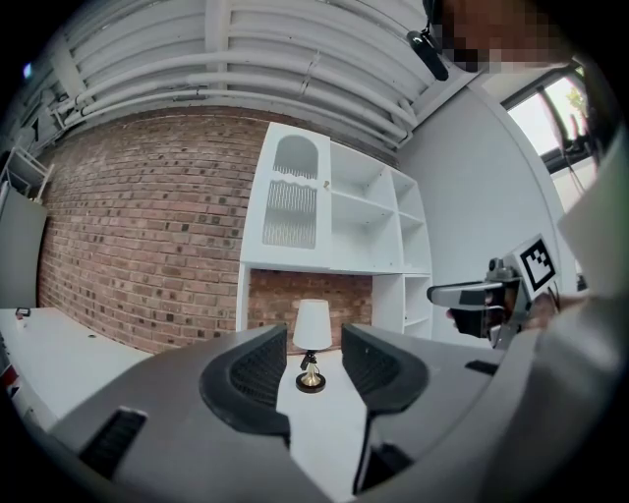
What depth would a depth sensor at the camera report for the surface at column 289, row 160?
1. 27.5 cm
2. 54.3 cm
Answer:
2
From the camera's point of view, which is nearer: the surface at column 180, row 323 or the surface at column 405, row 137?
1. the surface at column 180, row 323
2. the surface at column 405, row 137
Answer:
1
What distance is there between the surface at column 241, row 148 and the surface at column 342, row 202?
1. 51.1 cm
2. 118.5 cm
3. 33.6 cm
4. 77.8 cm
Answer:
4
Under 50 cm from the camera, the surface at column 241, row 148?
1. Yes
2. No
Answer:
2
is the camera less than 30 cm away from the surface at column 342, row 202
1. No
2. Yes
Answer:
1
What's the range from the camera to the surface at column 268, row 331?
1. 3.7 cm
2. 6.0 cm
3. 9.6 cm
Answer:
3
Could you tell me how far apart the surface at column 180, row 323 and the surface at column 405, row 137 really are?
1. 335.8 cm
2. 218.1 cm
Answer:
2
Distance between the surface at column 268, row 331 and the surface at column 233, row 183 please
1. 28.1 cm
2. 91.8 cm
3. 165.8 cm
4. 50.8 cm
Answer:
2
